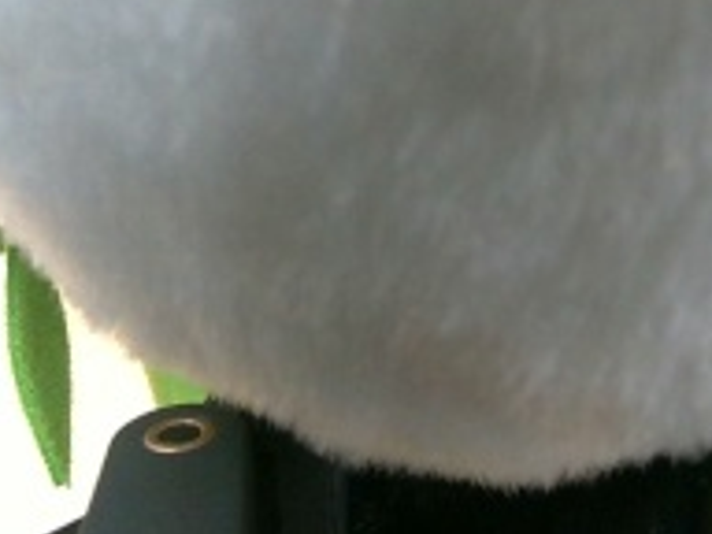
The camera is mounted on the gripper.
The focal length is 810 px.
viewer distance to the spot at (157, 487)	7.0cm.
camera-to-spot at (20, 457) distance	20.1cm.
foreground pick, the spot at (9, 439) vs the spot at (216, 461)	The spot at (216, 461).
estimated depth of the spot at (294, 469)	8.2cm.
distance camera to the spot at (628, 524)	8.4cm.
direct distance the spot at (294, 469)–the spot at (628, 524)	3.7cm.
the spot at (291, 509) camera range	8.2cm.
